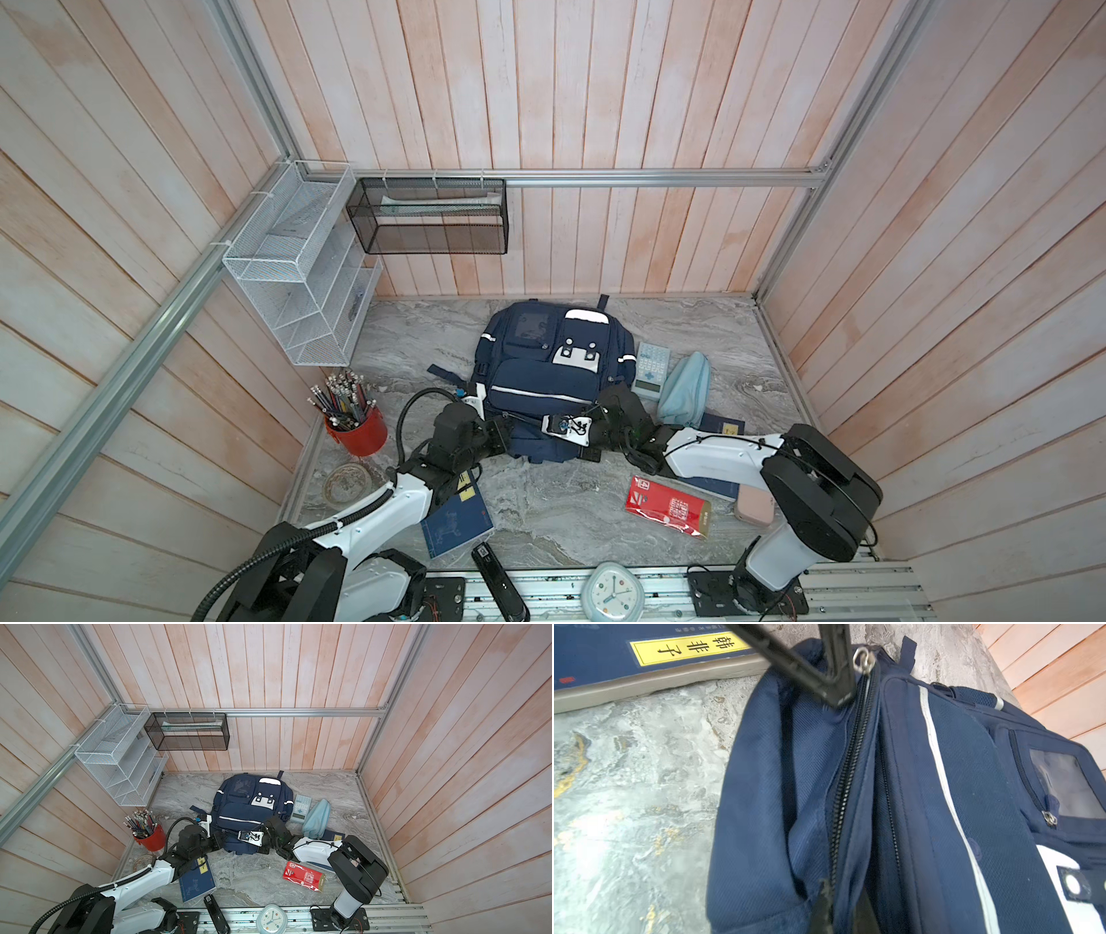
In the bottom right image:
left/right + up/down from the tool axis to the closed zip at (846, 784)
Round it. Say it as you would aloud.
Zero centimetres to the right / three centimetres up
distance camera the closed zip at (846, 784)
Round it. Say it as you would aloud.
Ten centimetres
